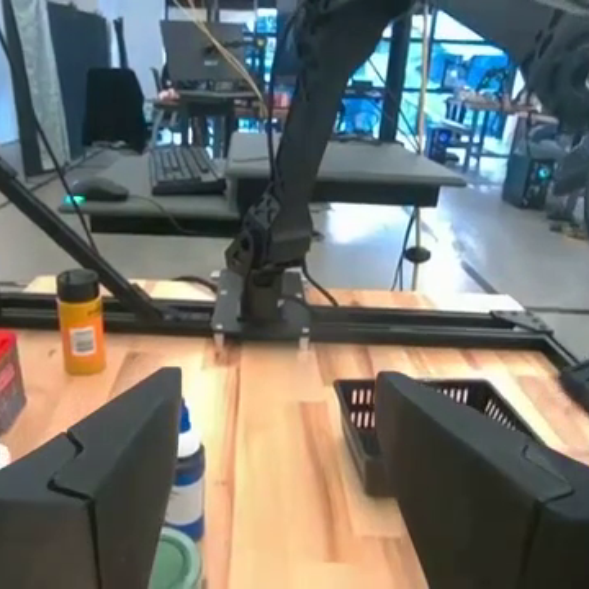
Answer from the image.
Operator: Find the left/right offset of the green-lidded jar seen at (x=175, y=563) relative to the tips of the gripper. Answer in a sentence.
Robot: The side offset from the fingertips to the green-lidded jar seen at (x=175, y=563) works out to 1.6 in left.
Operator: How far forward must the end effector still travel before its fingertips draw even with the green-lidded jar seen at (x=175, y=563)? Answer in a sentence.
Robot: To be level with the green-lidded jar seen at (x=175, y=563), the gripper must still advance 3.8 in.
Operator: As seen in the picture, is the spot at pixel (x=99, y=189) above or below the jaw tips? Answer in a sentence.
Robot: In the picture, the spot at pixel (x=99, y=189) is above the jaw tips.
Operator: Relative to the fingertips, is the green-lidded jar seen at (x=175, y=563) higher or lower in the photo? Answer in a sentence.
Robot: The green-lidded jar seen at (x=175, y=563) is lower in the photo.
